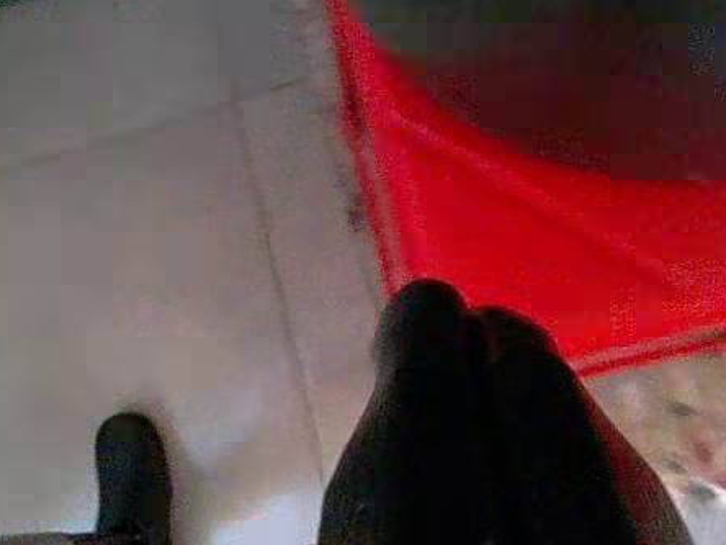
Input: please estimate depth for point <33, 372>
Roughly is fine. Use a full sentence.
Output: Relative to the camera, point <33, 372> sits at a depth of 660 millimetres.
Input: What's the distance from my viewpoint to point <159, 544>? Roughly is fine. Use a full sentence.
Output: From the viewpoint of this photo, point <159, 544> is 606 millimetres away.
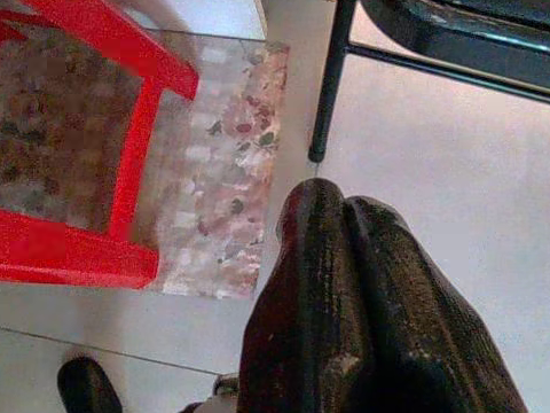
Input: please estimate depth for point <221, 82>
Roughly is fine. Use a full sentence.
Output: Relative to the camera, point <221, 82> sits at a depth of 654 millimetres.
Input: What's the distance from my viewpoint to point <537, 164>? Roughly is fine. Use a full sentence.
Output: From the viewpoint of this photo, point <537, 164> is 602 millimetres away.
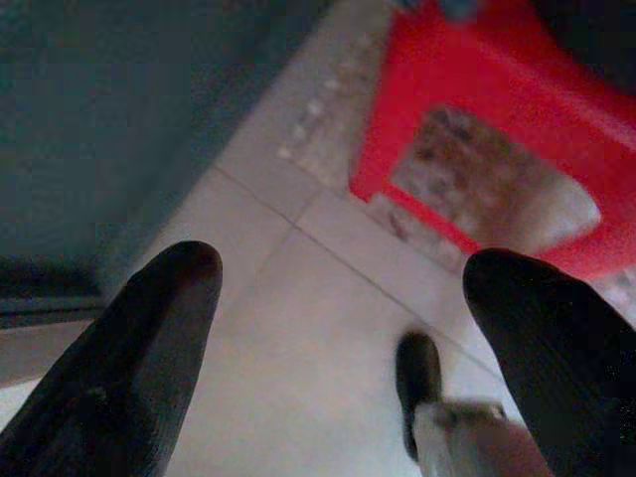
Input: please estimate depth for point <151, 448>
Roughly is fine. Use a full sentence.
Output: Relative to the camera, point <151, 448> sits at a depth of 65 millimetres.
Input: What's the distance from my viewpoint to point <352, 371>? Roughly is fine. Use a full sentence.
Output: From the viewpoint of this photo, point <352, 371> is 624 millimetres away.
